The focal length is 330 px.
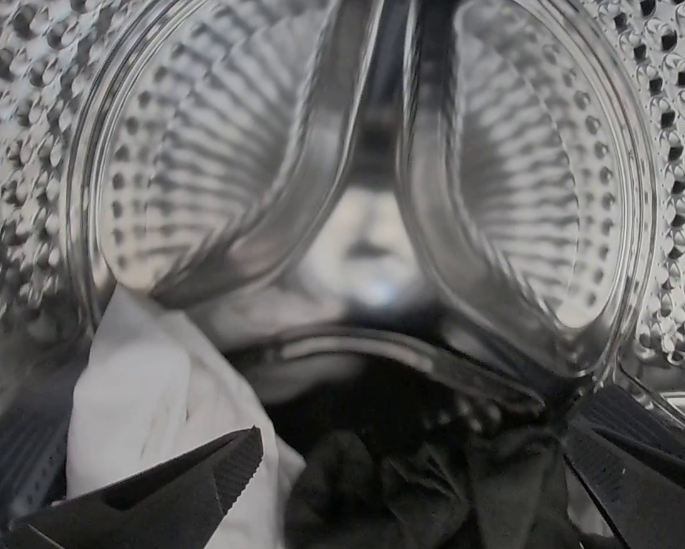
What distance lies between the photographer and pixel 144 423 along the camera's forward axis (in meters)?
0.17

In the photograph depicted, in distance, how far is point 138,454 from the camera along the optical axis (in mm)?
161

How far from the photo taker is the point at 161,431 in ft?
0.56

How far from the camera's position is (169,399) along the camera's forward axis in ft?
0.60
